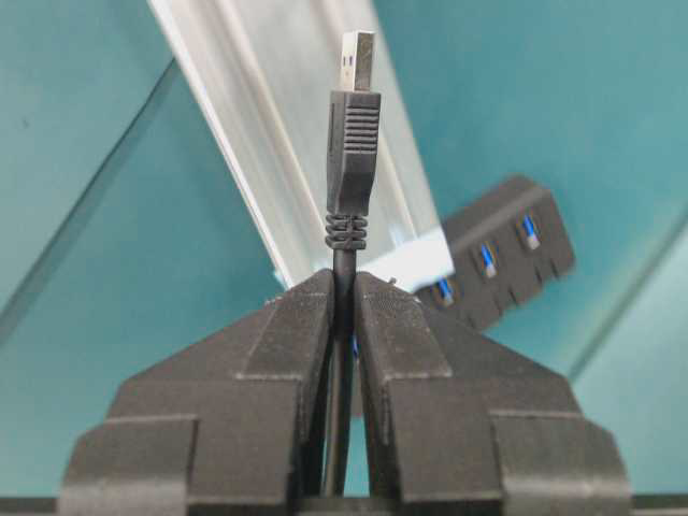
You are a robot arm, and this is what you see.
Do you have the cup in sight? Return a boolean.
False
